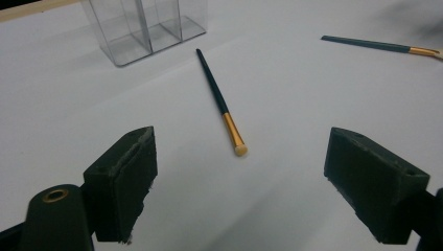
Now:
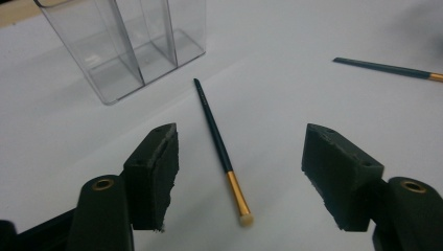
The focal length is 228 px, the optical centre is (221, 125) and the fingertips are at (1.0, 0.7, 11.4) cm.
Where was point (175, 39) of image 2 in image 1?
[181, 21]
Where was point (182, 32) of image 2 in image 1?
[187, 18]
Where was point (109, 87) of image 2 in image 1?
[121, 55]
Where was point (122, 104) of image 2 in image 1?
[132, 67]
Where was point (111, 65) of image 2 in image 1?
[124, 39]
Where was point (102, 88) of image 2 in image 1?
[116, 55]
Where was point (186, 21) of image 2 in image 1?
[192, 10]
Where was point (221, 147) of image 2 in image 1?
[219, 96]
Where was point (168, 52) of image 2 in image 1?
[175, 31]
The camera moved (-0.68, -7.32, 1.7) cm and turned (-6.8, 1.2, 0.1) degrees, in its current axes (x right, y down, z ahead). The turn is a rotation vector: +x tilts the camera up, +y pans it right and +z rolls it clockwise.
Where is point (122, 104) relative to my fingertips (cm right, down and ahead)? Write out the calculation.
In image 1: (132, 67)
Lens distortion: small
Corrected for the turn = (132, 67) rotated by (6.8, -1.2, -0.1) degrees = (123, 37)
Disparity in y = 37 - 104 = -67 px
Pixels from centre = 37 - 125 = -88 px
Depth = (focal length × move down - pixels from centre × move ahead) / disparity = (228 × (-7.32) - (-88) × 1.7) / (-67) = (-1668.96 - (-149.6)) / (-67) = -1519.36 / (-67) = 22.7 cm
Right of the camera = (x - centre x) × depth / focal length = (122 - 221) × 22.7 / 228 = -9.9 cm
Down from the camera = (y - centre y) × depth / focal length = (104 - 125) × 22.7 / 228 = -2.1 cm
From the fingertips = (right, down, depth) - fingertips = (-9.9, -2.1, 22.7) - (1.0, 0.7, 11.4) = (-10.9, -2.8, 11.3) cm
Between the fingers? no
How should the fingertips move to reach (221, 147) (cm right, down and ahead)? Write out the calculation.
In image 1: (219, 96)
Lens distortion: small
Corrected for the turn = (219, 96) rotated by (6.8, -1.2, -0.1) degrees = (214, 68)
Disparity in y = 68 - 147 = -79 px
Pixels from centre = 68 - 125 = -57 px
Depth = (focal length × move down - pixels from centre × move ahead) / disparity = (228 × (-7.32) - (-57) × 1.7) / (-79) = (-1668.96 - (-96.9)) / (-79) = -1572.06 / (-79) = 19.9 cm
Right of the camera = (x - centre x) × depth / focal length = (221 - 221) × 19.9 / 228 = 0.0 cm
Down from the camera = (y - centre y) × depth / focal length = (147 - 125) × 19.9 / 228 = 1.9 cm
From the fingertips = (right, down, depth) - fingertips = (0.0, 1.9, 19.9) - (1.0, 0.7, 11.4) = (-1.0, 1.2, 8.5) cm
Between the fingers? no
